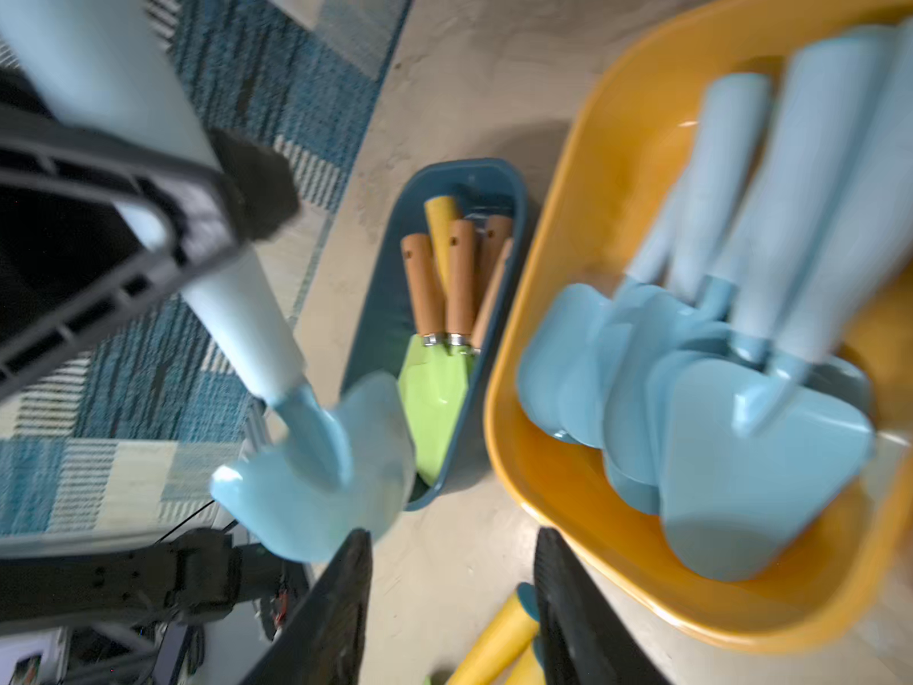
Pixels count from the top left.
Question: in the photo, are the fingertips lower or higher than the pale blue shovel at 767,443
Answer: Lower

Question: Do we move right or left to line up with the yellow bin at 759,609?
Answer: right

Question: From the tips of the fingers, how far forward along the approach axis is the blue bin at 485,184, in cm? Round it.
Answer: 25

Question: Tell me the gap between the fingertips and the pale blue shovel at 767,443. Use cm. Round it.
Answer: 15

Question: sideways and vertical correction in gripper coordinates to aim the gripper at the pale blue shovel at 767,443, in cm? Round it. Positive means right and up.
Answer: 13, -2

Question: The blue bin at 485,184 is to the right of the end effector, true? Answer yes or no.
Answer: Yes

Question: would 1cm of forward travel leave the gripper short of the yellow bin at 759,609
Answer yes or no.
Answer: Yes

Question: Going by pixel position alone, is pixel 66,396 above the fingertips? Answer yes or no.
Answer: Yes

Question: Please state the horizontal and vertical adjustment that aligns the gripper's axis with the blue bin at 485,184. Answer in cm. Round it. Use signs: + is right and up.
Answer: 2, 5

